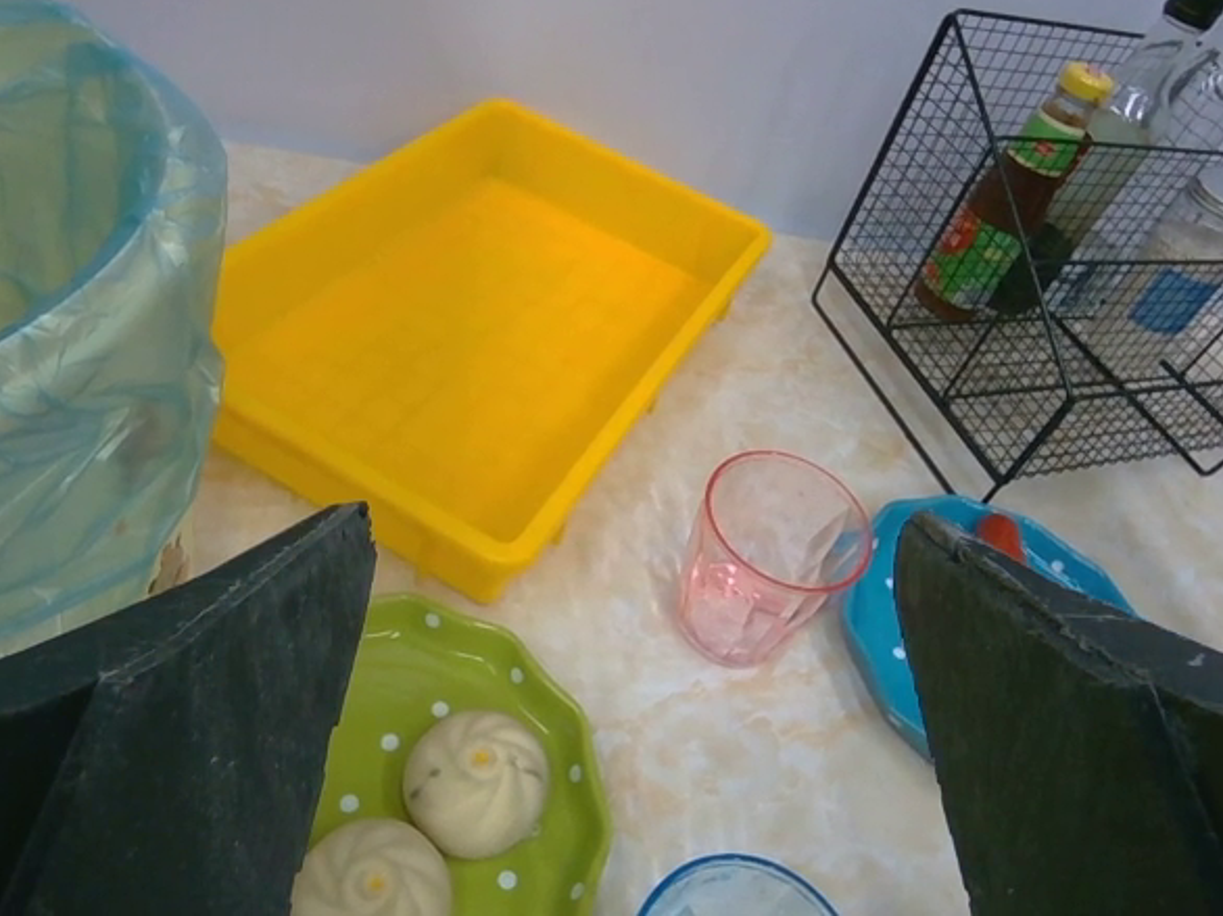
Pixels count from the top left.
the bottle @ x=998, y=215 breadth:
0.047 m
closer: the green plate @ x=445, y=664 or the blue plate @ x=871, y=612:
The green plate
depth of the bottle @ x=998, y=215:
0.623 m
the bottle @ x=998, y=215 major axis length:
0.191 m
